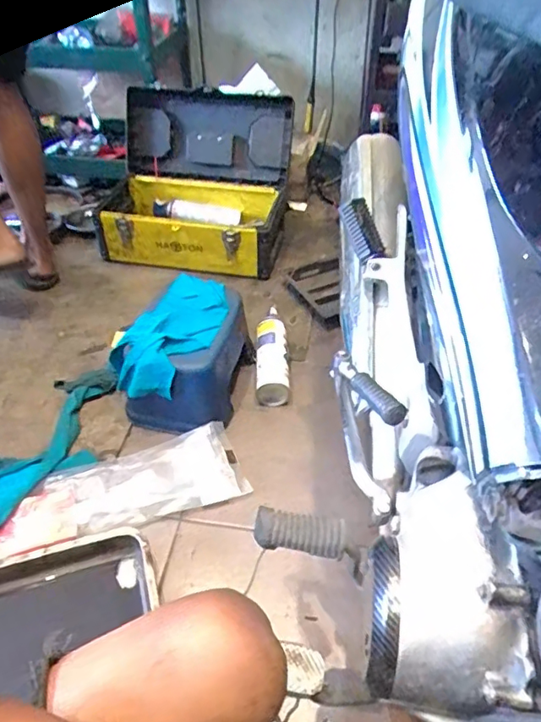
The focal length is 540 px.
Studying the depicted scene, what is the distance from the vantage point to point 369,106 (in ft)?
4.83

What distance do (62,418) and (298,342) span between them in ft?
1.77

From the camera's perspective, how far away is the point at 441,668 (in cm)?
40.2

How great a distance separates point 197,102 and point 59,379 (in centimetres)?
75.3

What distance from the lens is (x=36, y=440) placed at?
1.03m

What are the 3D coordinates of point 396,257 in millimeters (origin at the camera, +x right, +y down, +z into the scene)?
(172, -142, 741)

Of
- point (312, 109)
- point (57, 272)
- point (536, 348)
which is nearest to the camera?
point (536, 348)

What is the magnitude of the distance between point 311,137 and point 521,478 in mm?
1518

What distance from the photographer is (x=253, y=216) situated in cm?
149.5

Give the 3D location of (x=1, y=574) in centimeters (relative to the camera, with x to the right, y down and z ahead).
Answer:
(-40.2, 31.9, 80.8)

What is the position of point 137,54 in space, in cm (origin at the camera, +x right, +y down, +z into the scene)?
(-34.6, -79.6, 140.7)

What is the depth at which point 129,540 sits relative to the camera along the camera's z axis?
83.4 cm

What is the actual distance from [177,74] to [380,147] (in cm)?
90.7

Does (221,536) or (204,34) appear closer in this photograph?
(221,536)

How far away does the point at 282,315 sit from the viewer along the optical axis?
1312mm

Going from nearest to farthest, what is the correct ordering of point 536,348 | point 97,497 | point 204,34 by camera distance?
1. point 536,348
2. point 97,497
3. point 204,34

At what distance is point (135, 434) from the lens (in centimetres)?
105.5

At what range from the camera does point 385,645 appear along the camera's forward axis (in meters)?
0.42

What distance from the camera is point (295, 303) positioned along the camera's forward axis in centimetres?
132.4

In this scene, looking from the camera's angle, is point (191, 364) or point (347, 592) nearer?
point (347, 592)

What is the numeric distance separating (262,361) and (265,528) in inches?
24.12

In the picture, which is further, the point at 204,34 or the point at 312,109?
the point at 312,109

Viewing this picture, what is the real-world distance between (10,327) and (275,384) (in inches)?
27.20
